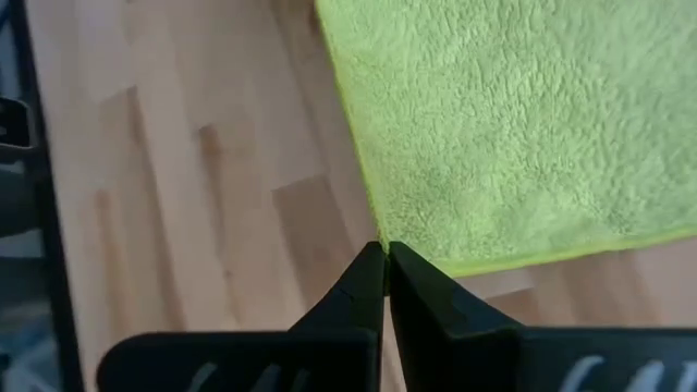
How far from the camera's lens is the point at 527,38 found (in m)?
0.19

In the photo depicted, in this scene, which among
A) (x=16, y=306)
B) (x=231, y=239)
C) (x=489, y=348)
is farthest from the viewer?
(x=16, y=306)

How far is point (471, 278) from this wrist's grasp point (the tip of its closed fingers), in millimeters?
110

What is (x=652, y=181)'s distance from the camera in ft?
0.59

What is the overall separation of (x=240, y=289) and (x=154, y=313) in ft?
0.23

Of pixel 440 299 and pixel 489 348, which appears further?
pixel 440 299

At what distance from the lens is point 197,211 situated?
0.816 feet

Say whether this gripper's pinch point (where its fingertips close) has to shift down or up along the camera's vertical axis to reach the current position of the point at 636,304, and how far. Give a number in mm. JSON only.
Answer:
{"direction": "down", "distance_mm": 37}

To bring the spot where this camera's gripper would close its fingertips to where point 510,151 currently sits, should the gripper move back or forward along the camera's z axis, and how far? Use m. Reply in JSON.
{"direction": "forward", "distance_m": 0.081}

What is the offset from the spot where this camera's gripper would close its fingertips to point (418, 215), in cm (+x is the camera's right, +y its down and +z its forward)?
(2.5, -0.8, 8.8)

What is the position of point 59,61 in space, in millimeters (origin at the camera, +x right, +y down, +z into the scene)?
(-250, -114, 295)

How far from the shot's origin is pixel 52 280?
27.4cm

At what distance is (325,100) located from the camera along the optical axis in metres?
0.23

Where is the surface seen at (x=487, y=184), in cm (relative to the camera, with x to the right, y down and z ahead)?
(7.1, -0.7, 19.1)

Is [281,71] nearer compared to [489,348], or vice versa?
[489,348]

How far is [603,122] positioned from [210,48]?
25.9cm

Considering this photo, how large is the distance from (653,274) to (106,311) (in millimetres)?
351

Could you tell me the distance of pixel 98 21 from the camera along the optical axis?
289 millimetres

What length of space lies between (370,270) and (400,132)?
0.13m

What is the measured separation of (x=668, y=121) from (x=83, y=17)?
420 mm

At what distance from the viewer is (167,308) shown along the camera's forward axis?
0.25 m

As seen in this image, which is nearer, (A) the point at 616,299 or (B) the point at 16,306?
(A) the point at 616,299

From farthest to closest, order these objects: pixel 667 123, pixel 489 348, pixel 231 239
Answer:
pixel 231 239, pixel 667 123, pixel 489 348

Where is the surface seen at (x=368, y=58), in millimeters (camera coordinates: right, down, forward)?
(8, -83, 210)

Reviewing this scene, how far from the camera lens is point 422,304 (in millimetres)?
67

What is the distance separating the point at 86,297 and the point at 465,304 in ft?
1.00

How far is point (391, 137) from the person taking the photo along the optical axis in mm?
204
